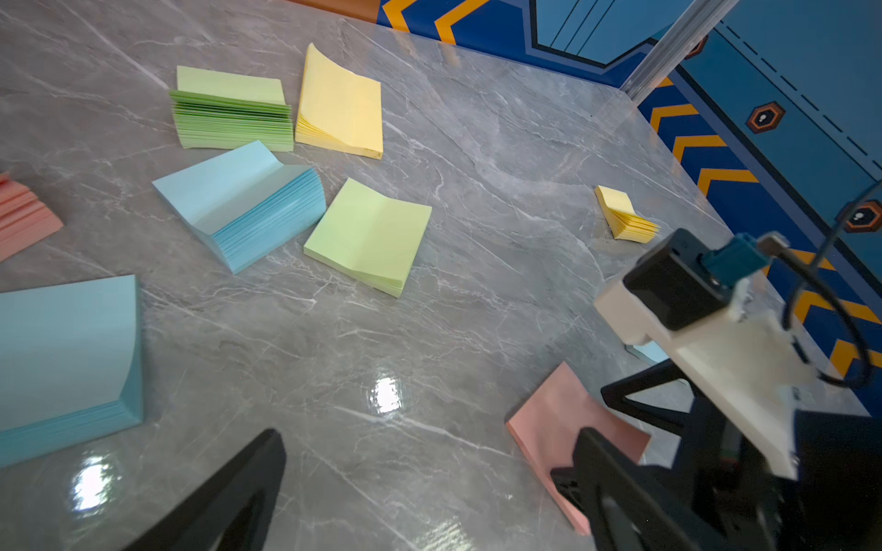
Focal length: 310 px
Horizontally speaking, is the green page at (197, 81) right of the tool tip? No
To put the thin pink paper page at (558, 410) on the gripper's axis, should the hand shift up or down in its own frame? Down
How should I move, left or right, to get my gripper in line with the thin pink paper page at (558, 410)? Right
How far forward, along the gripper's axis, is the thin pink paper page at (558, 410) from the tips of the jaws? Around 0.107 metres
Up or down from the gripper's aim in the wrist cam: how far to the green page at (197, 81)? Up by 0.103 metres
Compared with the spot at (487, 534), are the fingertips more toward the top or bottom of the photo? Top
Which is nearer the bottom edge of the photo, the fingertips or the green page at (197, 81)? The fingertips
